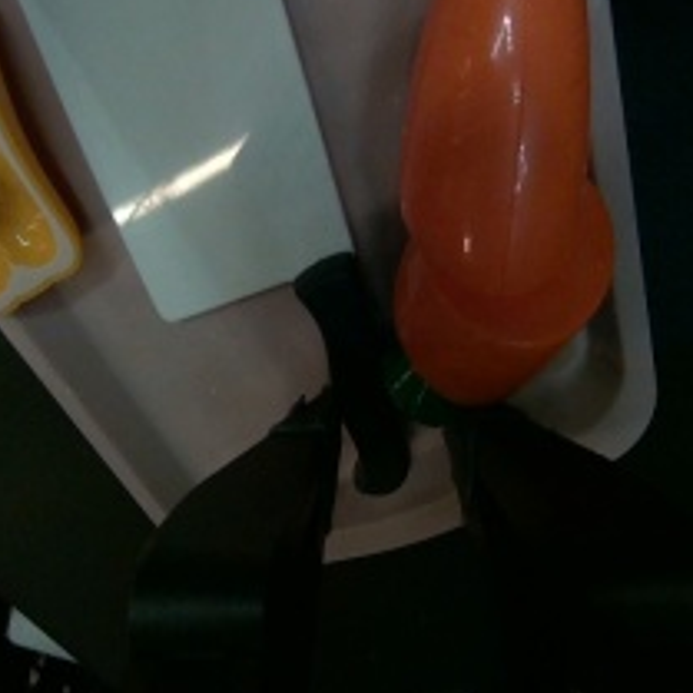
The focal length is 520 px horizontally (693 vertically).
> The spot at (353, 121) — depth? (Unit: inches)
4.3 inches
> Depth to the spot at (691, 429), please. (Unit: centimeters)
14.2 centimeters
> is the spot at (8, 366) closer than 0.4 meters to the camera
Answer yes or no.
yes
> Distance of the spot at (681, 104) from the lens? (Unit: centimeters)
10.3 centimeters
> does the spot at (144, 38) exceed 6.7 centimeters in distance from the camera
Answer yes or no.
yes
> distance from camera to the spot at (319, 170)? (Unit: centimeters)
11.0 centimeters
